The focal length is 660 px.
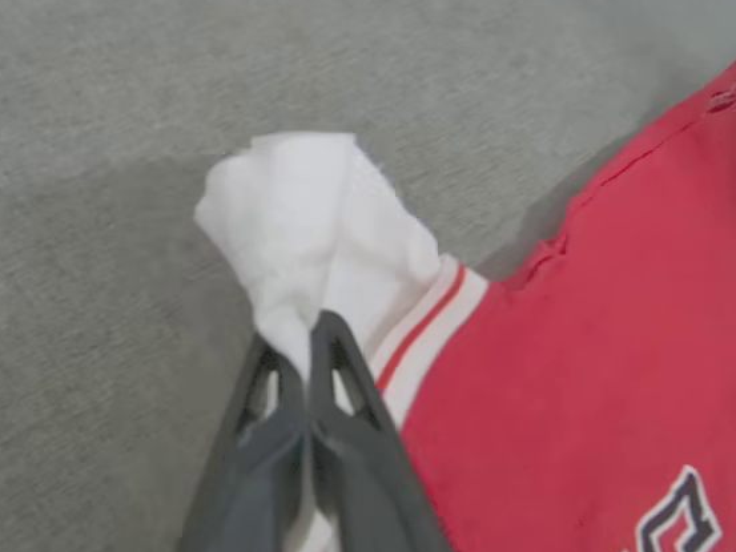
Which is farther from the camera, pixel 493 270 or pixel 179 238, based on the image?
pixel 493 270

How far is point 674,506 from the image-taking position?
236 millimetres

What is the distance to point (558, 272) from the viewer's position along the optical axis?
9.64 inches

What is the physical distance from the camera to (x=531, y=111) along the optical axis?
29.7cm

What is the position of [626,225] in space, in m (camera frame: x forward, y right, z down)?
(0.279, 0.105, -0.021)

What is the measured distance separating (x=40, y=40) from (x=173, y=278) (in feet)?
0.31

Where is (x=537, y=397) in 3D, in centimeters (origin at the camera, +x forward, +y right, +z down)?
(22.0, 5.4, 3.8)

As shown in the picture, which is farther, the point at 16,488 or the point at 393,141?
the point at 393,141

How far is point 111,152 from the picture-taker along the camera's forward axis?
7.71 inches

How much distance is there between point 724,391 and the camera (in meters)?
0.27

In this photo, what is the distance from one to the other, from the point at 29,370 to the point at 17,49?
0.11 metres

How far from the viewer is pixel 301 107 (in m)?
0.24

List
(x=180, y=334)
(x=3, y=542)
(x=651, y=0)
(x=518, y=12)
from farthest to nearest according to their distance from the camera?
(x=651, y=0) > (x=518, y=12) > (x=180, y=334) > (x=3, y=542)

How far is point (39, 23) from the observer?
20.6cm

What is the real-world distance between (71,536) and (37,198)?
3.60 inches

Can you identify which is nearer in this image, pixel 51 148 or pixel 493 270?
pixel 51 148

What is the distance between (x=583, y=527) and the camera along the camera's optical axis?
21.3 centimetres

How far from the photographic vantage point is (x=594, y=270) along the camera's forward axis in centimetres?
25.6

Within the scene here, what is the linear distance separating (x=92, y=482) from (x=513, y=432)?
12.3 cm

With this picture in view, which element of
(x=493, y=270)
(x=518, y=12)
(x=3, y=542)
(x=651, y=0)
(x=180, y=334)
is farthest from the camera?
(x=651, y=0)

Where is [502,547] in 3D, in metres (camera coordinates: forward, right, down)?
(0.194, 0.037, 0.076)

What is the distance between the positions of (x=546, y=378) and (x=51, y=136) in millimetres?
175

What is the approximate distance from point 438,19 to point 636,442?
0.633ft
